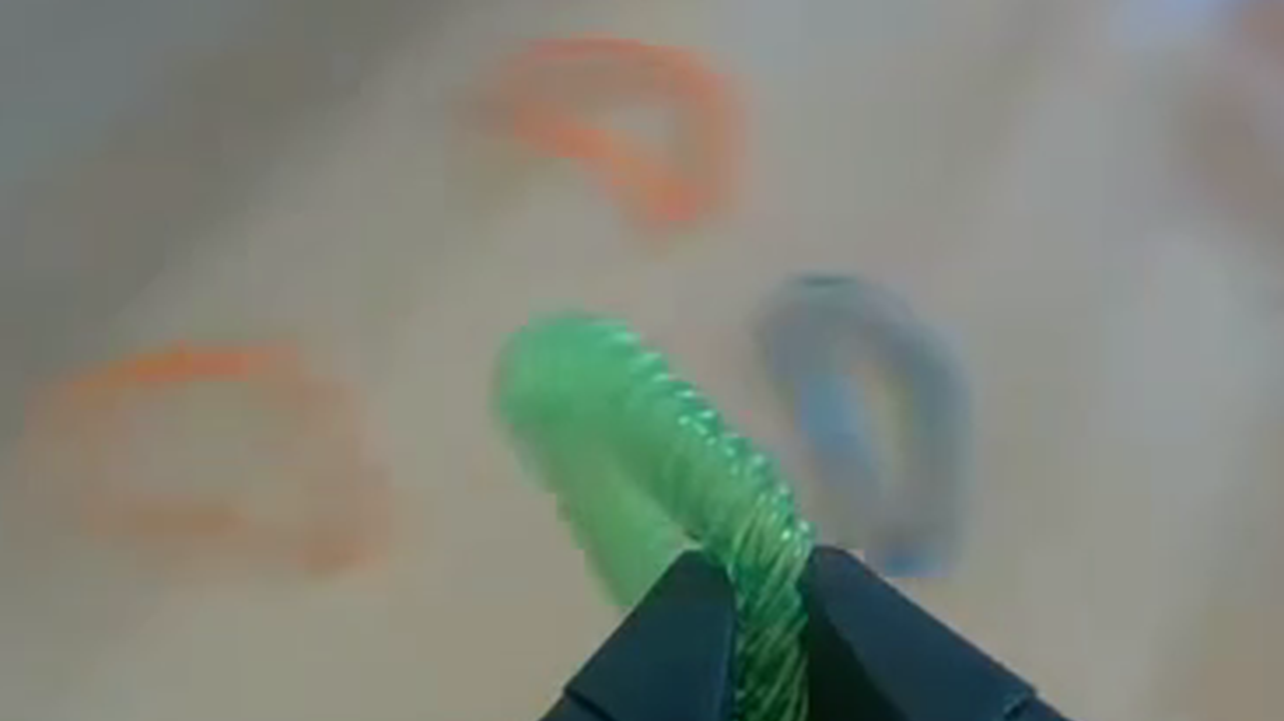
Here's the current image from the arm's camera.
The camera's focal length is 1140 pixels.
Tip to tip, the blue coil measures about 7.9 cm.
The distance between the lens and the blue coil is 28.5 cm.
